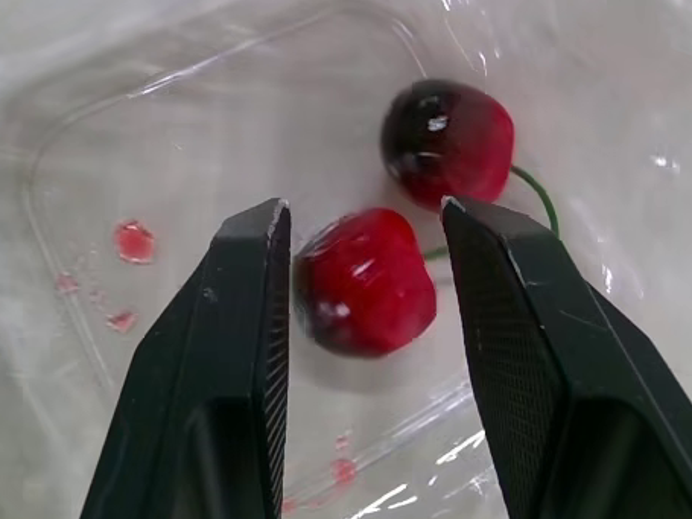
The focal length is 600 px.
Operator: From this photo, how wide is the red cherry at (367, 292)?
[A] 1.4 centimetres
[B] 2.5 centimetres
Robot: B
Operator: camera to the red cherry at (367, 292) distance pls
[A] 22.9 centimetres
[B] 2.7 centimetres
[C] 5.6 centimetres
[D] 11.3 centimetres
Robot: D
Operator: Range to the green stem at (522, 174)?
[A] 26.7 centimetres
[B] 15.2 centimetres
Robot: B
